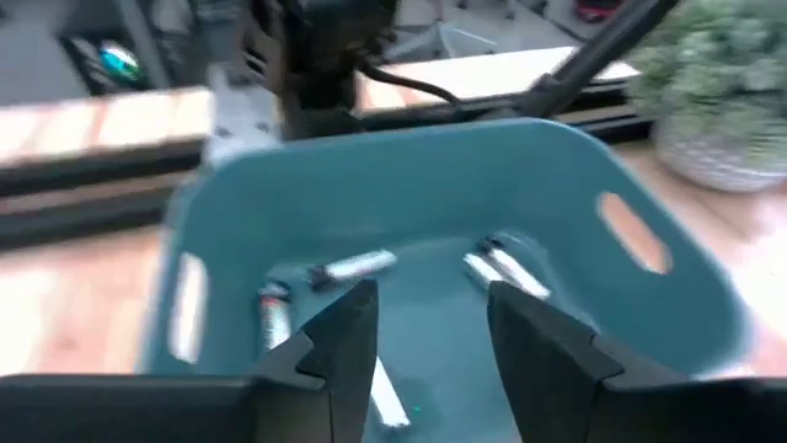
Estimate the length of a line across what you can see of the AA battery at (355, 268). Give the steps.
Real span: about 5.3 cm
Endpoints: (307, 281), (397, 258)
Span in pixels = sqrt((397 - 307)^2 + (281 - 258)^2) = 93 px
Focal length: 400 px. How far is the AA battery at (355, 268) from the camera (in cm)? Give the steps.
Depth = focal length * real span / span in pixels = 400 * 5.3 / 93 = 22.8 cm
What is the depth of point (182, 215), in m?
0.16
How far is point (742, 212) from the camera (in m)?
0.29
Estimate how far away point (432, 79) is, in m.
0.42
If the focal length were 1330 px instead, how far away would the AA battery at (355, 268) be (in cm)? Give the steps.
Depth = focal length * real span / span in pixels = 1330 * 5.3 / 93 = 75.8 cm
